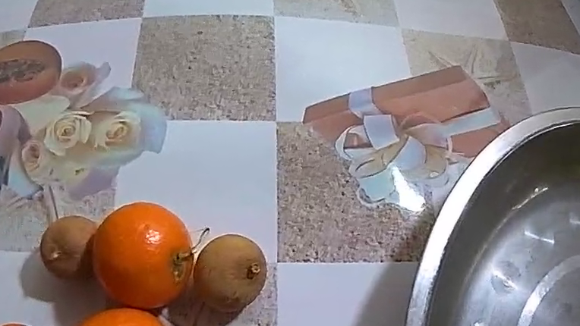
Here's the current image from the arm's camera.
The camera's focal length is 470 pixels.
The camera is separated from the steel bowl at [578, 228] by 18.1 centimetres.
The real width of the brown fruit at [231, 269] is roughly 2.4 centimetres.
